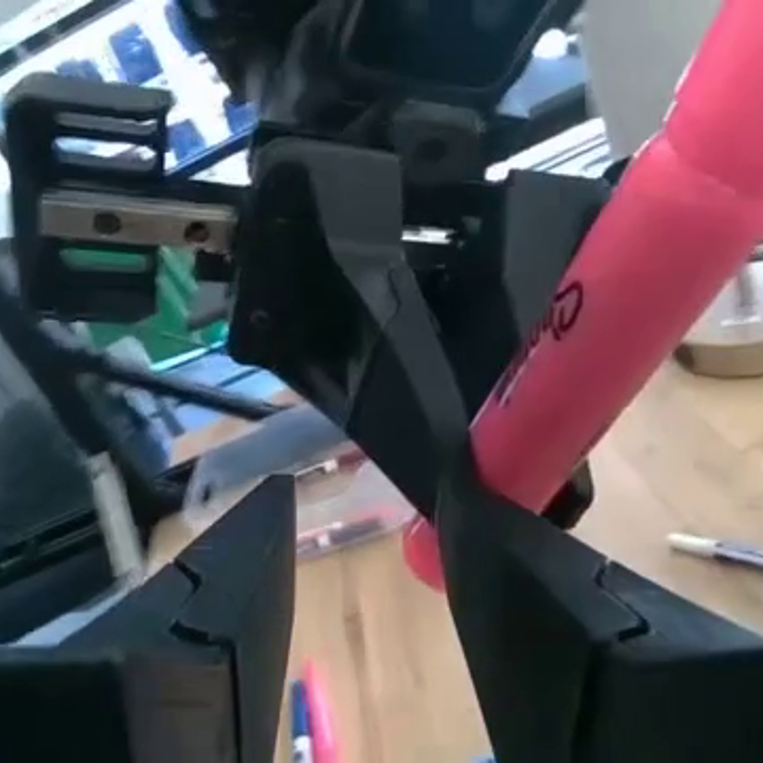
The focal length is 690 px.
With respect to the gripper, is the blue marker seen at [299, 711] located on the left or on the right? Pretty sure it's left.
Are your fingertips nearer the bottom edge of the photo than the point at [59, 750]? No.
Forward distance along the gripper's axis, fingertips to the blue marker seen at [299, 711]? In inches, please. Looks like 10.6 in.
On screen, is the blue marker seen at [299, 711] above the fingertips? No.
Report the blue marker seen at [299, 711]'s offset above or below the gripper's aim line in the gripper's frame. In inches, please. It's 12.8 in down.
